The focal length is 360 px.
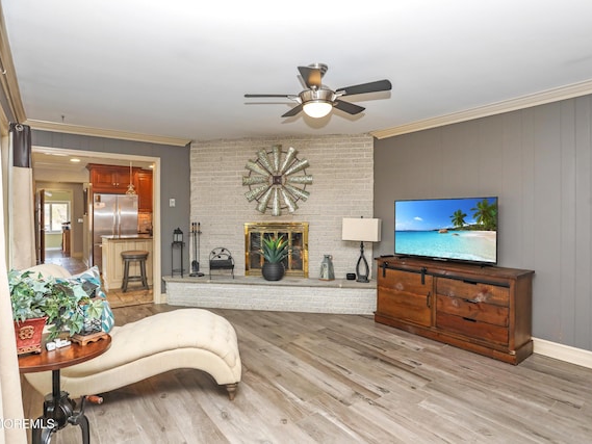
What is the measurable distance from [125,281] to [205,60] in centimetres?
446

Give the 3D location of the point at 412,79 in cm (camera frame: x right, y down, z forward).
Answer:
(98, -120, 306)

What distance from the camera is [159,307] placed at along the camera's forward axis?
4970 mm

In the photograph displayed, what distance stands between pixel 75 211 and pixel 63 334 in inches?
409

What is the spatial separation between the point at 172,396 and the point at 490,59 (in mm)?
3363

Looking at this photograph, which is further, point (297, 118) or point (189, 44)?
point (297, 118)

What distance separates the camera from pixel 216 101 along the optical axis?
3.55m

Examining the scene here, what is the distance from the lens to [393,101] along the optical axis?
361cm

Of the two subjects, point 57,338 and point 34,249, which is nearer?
point 57,338

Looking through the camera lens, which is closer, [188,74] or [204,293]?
[188,74]

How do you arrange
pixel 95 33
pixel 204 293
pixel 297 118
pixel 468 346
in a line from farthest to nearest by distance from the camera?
pixel 204 293 → pixel 297 118 → pixel 468 346 → pixel 95 33

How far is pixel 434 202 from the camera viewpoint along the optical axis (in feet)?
13.2

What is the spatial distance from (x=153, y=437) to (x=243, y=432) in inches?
20.6

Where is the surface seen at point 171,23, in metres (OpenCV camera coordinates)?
(-0.75, -1.19, 2.14)

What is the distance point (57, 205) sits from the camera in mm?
13496

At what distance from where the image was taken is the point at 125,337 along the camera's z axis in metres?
2.47

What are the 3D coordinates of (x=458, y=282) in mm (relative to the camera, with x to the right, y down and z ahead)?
(1566, 584, 3533)

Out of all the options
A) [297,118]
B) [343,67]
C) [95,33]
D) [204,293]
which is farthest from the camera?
[204,293]

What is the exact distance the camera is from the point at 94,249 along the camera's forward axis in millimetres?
7438

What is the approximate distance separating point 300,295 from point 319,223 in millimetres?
1071

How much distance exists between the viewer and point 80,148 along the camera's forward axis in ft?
15.0

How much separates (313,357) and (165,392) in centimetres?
128

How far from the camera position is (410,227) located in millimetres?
4262
